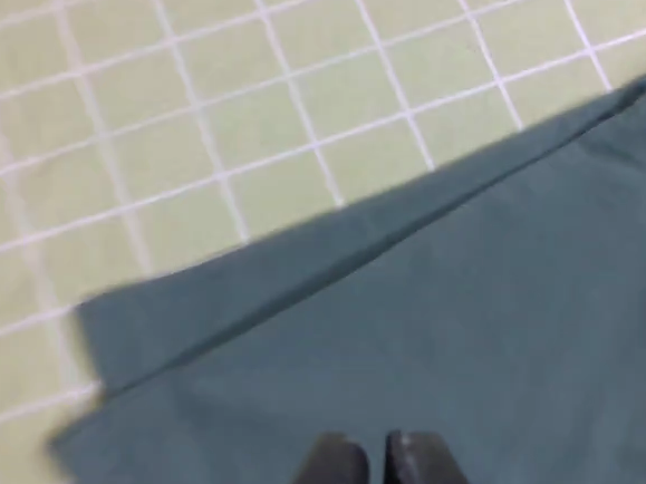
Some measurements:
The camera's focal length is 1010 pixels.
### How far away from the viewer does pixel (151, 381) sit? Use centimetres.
Roughly 45.8cm.

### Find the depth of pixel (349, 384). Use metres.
Depth: 0.446m.

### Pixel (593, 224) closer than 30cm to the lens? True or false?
false

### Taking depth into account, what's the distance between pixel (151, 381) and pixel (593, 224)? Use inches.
Close to 8.4in.

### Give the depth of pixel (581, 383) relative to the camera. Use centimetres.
Maybe 43.8cm.

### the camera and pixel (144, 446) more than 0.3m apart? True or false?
true

